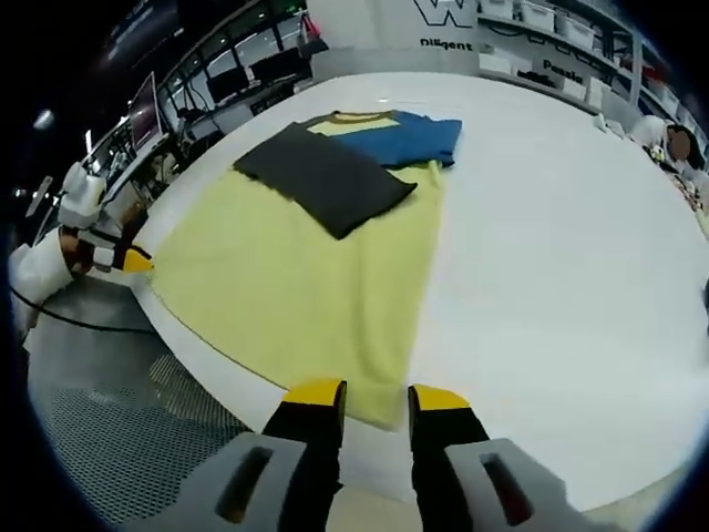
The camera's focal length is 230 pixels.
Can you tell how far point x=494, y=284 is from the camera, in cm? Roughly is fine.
around 18 cm

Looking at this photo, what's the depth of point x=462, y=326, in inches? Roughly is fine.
around 7 in

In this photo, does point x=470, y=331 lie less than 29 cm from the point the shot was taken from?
yes

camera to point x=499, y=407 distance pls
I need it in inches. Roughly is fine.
around 5 in

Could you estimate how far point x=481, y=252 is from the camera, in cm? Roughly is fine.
around 19 cm

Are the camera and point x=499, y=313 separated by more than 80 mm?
yes

